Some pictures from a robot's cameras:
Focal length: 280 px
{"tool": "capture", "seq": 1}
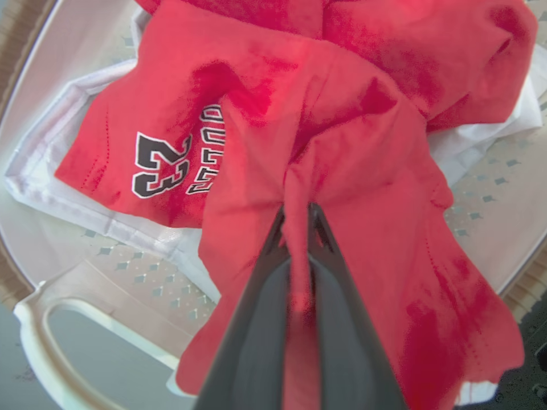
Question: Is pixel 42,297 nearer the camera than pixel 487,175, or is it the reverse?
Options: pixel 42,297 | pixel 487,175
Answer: pixel 42,297

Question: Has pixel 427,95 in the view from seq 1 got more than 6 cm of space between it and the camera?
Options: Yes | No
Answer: Yes

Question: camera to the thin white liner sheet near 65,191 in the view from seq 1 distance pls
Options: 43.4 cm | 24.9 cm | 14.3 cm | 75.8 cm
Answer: 14.3 cm

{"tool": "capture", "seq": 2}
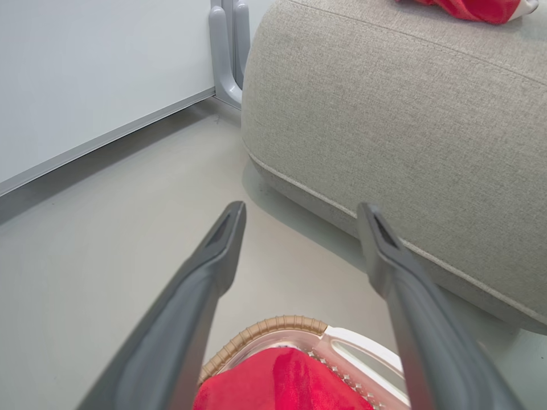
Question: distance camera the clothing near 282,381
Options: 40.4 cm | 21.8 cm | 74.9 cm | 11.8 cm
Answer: 21.8 cm

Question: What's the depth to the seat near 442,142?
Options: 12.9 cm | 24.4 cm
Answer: 24.4 cm

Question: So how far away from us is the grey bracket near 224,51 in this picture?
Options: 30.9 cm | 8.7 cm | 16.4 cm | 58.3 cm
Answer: 58.3 cm

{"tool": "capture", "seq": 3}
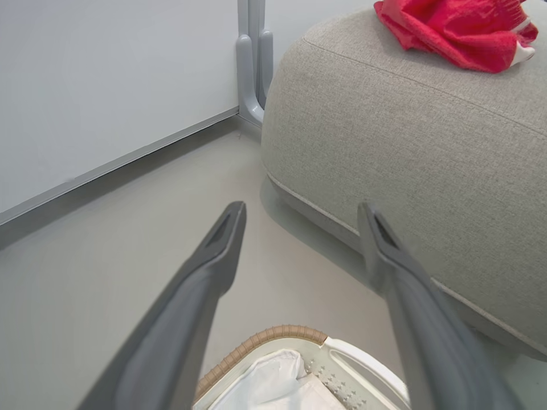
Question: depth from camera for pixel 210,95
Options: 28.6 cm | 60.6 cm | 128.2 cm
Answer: 60.6 cm

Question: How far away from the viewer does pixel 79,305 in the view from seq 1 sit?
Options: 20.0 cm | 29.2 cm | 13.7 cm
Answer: 13.7 cm

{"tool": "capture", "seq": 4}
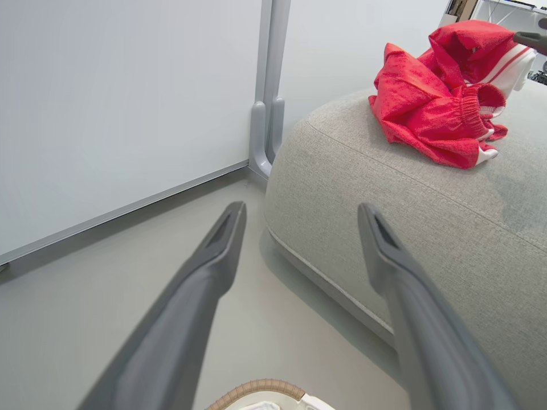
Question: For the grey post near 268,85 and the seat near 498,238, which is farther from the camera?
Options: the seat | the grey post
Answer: the grey post

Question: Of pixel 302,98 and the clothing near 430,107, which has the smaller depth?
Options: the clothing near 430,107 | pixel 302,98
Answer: the clothing near 430,107

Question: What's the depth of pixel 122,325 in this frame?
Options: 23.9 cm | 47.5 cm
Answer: 47.5 cm

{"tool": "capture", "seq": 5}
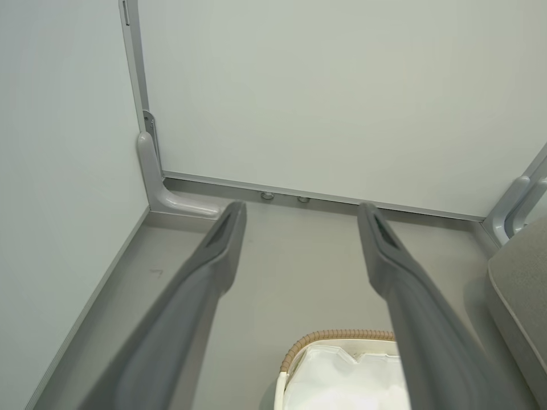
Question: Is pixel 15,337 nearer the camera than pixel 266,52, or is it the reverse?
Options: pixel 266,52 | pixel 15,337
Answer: pixel 15,337

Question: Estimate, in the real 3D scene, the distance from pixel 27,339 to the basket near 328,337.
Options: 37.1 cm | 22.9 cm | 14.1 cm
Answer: 37.1 cm

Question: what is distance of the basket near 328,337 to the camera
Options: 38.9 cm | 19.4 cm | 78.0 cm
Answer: 38.9 cm

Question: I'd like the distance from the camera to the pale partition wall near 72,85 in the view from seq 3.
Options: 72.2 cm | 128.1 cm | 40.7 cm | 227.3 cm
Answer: 40.7 cm

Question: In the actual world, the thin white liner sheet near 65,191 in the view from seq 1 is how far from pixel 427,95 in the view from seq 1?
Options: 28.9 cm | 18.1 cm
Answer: 18.1 cm

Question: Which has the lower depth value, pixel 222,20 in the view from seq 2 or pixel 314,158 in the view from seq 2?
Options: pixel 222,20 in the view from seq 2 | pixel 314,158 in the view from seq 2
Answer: pixel 314,158 in the view from seq 2

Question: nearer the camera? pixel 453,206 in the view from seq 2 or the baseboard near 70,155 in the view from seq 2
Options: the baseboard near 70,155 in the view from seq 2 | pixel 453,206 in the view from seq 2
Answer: pixel 453,206 in the view from seq 2

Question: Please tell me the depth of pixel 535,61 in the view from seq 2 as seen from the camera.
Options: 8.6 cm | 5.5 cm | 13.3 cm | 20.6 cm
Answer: 20.6 cm

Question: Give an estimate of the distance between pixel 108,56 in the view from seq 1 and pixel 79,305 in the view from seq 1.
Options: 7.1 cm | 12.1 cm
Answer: 12.1 cm

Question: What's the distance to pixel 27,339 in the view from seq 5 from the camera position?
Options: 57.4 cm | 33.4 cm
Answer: 33.4 cm

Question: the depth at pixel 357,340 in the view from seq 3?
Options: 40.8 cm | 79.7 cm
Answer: 40.8 cm

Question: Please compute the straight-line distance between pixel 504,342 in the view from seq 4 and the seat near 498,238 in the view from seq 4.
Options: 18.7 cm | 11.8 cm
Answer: 11.8 cm

